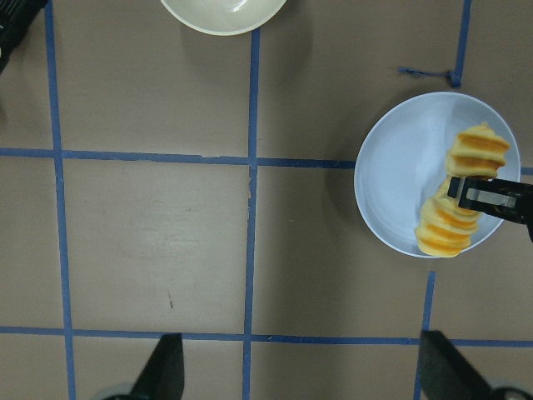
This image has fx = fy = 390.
Left or right: where is the plate @ x=400, y=171 relative to the jaws? Reply in plain English.
The answer is right.

What distance is the plate @ x=400, y=171 from the camera at, in centimeters? Reply in plain English.
The camera is 48.1 cm from the plate @ x=400, y=171.

